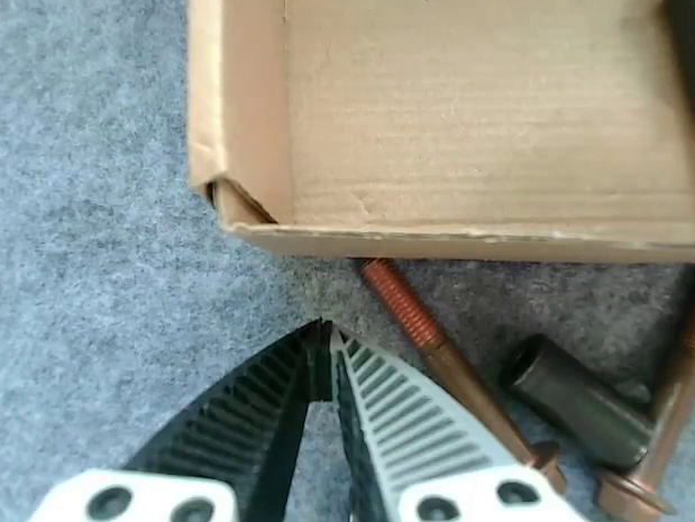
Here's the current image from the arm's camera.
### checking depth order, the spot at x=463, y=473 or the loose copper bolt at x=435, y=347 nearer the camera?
spot at x=463, y=473

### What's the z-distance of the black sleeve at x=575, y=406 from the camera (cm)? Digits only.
12.2

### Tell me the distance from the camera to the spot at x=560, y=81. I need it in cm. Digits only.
13.2

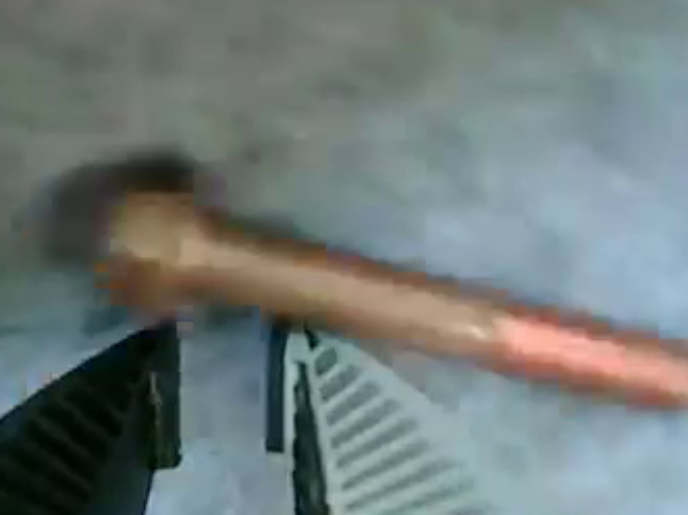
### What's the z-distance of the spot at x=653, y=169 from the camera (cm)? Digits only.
11.4

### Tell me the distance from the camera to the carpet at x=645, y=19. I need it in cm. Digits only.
10.7

